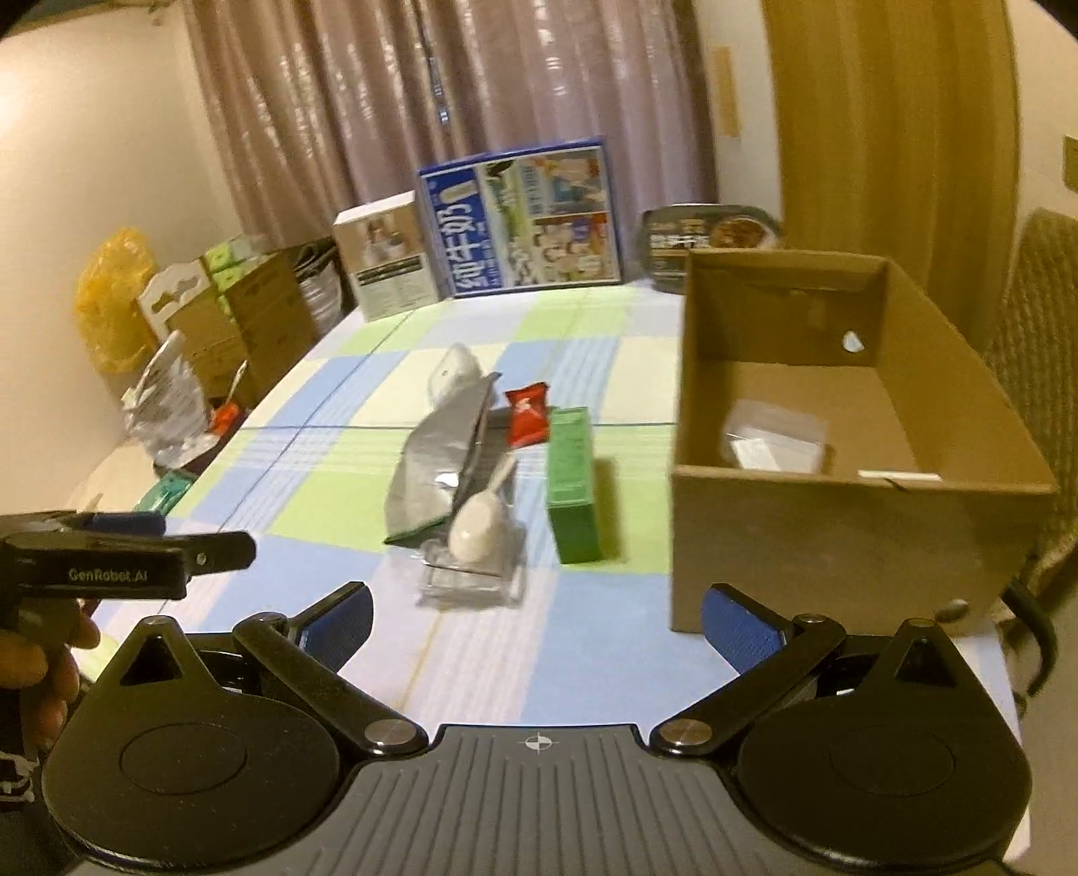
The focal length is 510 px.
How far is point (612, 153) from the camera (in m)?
1.353
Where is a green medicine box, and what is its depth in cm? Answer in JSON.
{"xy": [571, 466], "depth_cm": 34.7}
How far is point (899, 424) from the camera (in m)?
0.386
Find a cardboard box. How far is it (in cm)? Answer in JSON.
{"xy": [866, 552], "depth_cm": 20.6}
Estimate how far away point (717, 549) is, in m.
0.235
